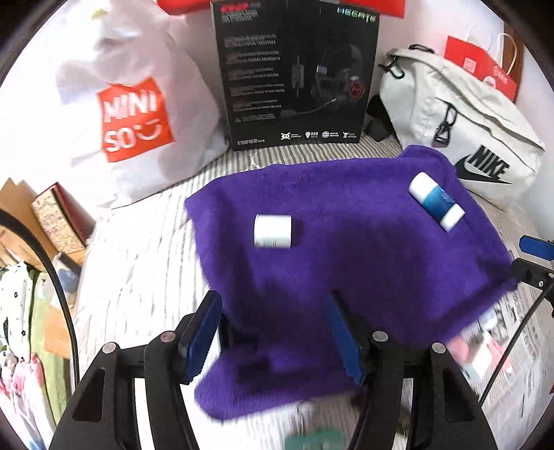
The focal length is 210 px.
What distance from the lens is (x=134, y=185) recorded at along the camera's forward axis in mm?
223

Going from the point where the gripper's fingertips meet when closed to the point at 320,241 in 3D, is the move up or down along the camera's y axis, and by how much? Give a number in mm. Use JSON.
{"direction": "up", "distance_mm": 34}

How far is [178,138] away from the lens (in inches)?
7.82

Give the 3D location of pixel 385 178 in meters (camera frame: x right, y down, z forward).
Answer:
(0.139, -0.078, 0.232)

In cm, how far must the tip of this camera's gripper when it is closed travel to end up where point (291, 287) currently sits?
4.9

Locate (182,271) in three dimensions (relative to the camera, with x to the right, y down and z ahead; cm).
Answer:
(-9.0, 3.1, 19.5)

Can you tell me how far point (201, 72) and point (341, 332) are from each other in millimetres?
297

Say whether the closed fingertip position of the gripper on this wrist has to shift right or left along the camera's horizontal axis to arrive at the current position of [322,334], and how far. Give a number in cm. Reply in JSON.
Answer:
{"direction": "right", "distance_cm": 3.9}

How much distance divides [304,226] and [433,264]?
148 millimetres

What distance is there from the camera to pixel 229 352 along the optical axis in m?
0.122

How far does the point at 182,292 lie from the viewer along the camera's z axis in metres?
0.183

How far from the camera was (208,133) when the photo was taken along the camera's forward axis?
0.814 feet

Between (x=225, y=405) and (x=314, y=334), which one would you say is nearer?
(x=225, y=405)

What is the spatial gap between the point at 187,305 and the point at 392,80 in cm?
42.7

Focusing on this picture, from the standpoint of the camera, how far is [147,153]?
0.189m

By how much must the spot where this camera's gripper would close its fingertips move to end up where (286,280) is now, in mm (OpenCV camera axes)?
(11, -1, 51)

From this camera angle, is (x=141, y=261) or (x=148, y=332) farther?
(x=141, y=261)

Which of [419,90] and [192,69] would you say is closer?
[192,69]

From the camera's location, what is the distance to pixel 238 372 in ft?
0.374

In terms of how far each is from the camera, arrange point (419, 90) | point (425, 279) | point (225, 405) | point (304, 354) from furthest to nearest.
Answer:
point (419, 90)
point (425, 279)
point (304, 354)
point (225, 405)

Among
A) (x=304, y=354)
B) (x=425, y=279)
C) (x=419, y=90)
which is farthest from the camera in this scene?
(x=419, y=90)

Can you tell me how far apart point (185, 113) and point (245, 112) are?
93mm

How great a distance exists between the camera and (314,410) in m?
0.122

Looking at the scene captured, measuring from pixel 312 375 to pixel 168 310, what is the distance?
0.450 ft

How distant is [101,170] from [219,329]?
236mm

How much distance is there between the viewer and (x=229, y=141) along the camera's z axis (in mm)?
293

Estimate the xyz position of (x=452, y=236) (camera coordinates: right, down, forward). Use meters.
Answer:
(0.222, -0.005, 0.195)
